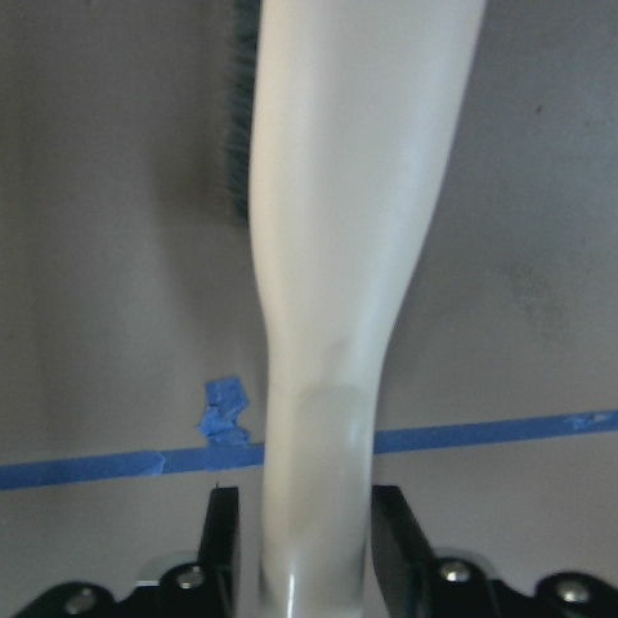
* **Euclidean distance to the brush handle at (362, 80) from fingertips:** 11.4 cm.
